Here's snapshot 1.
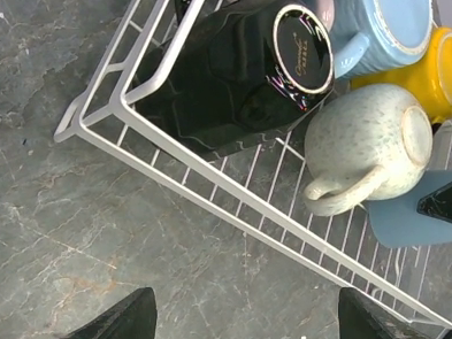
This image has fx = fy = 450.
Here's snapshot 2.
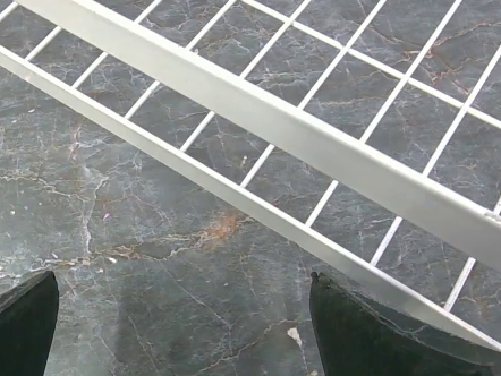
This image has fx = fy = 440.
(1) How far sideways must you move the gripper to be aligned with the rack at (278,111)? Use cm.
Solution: right by 2.2 cm
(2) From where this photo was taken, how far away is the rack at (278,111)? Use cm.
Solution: 9.5 cm
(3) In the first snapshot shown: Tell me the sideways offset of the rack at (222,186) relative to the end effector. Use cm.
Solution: left by 1.5 cm
